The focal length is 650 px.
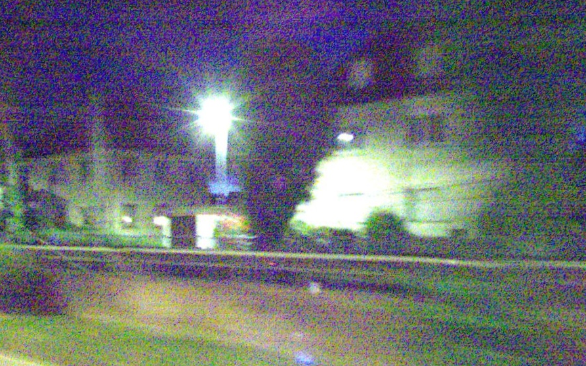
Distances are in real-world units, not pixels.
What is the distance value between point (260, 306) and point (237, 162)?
11.5 m

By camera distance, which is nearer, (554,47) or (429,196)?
(554,47)

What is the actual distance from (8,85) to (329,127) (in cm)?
858

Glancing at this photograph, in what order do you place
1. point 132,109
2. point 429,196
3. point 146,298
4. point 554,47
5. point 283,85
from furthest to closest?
point 132,109 > point 429,196 > point 283,85 > point 146,298 > point 554,47

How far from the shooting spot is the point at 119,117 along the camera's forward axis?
42.1m

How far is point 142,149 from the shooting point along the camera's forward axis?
4046 centimetres

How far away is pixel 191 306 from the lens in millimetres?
7562

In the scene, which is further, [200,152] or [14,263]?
[200,152]

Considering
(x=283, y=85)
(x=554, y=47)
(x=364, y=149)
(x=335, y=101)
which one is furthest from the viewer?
(x=364, y=149)

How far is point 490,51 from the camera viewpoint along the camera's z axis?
544cm

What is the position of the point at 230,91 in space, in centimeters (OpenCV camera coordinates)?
(-178, -249, 1834)

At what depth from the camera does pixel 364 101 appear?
27.9 metres

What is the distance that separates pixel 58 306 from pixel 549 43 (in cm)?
728

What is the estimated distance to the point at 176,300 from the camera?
7.78 meters

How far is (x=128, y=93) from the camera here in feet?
144

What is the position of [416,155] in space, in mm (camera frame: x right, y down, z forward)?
(4880, -1050, 26491)

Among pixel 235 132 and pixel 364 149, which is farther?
pixel 364 149

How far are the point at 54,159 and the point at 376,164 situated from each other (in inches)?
941

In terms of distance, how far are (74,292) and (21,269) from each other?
992 millimetres

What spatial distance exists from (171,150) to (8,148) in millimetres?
30987

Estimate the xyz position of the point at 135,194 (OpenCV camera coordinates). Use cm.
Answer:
(-973, 68, 3983)

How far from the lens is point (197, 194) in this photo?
4380 centimetres

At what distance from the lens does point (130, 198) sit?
130ft
